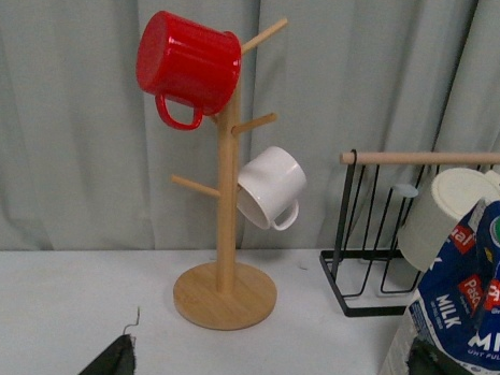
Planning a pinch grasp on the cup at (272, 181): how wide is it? I'd put it at 2.8in.
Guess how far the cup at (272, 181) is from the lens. It's roughly 18.0in from the lens.
